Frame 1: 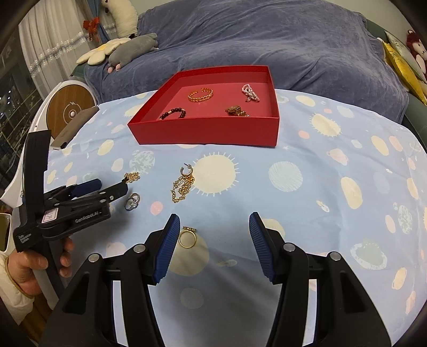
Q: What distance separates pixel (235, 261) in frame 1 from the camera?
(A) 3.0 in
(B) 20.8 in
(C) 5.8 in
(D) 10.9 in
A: C
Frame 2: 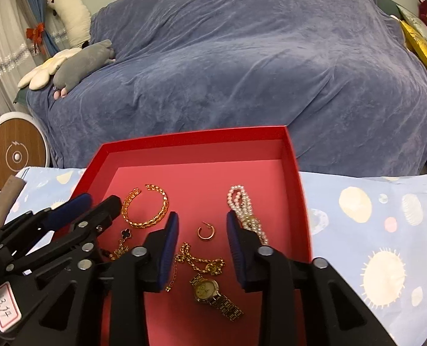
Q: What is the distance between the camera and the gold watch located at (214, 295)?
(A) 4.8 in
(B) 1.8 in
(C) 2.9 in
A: A
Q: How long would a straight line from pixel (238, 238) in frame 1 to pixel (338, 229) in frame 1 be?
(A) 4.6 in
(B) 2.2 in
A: A
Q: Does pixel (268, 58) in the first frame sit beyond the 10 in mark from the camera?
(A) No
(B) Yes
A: B
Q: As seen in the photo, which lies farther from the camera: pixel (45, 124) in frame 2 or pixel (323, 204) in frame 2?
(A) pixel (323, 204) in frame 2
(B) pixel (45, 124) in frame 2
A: B
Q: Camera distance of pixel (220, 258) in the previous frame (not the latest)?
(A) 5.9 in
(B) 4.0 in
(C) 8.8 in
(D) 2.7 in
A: A
